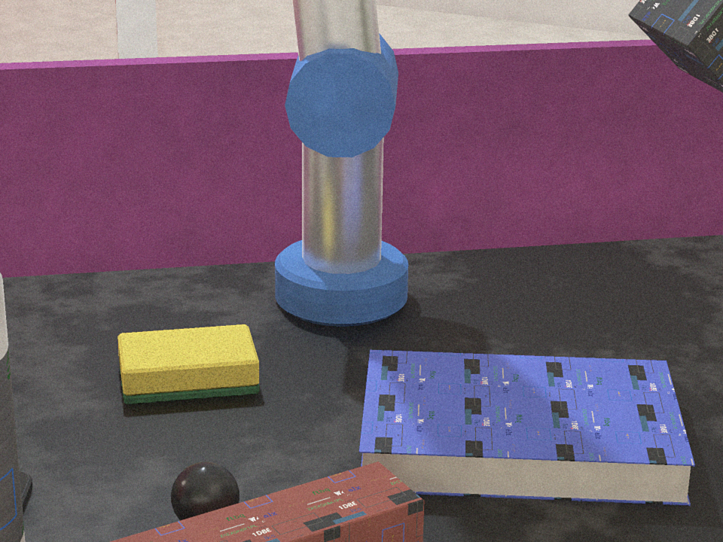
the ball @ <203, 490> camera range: 0.892m.
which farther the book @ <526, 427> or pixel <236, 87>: Pixel <236, 87>.
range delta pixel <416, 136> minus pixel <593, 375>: 0.401m.
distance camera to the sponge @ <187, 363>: 1.051m.
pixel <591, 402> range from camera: 1.004m.
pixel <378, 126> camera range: 1.107m.
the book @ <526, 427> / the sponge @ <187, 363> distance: 0.235m.
